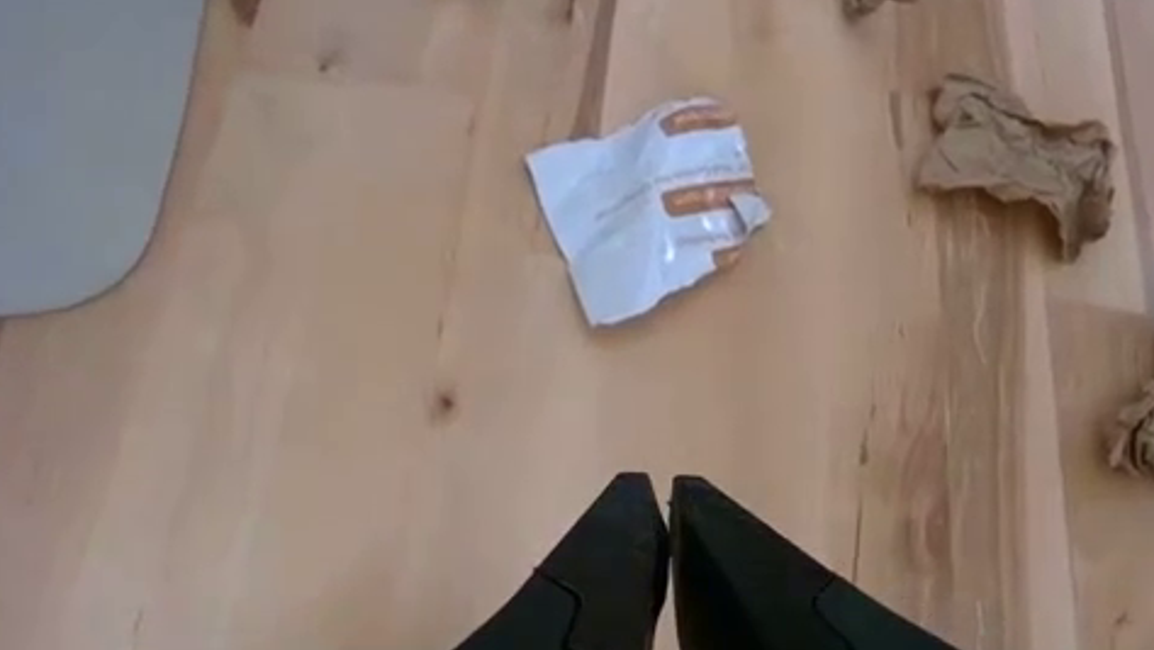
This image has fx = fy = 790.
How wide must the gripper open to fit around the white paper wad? 7.6 centimetres
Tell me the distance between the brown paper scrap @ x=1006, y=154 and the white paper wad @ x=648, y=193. 15.0 centimetres
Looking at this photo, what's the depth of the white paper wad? 27.1 centimetres
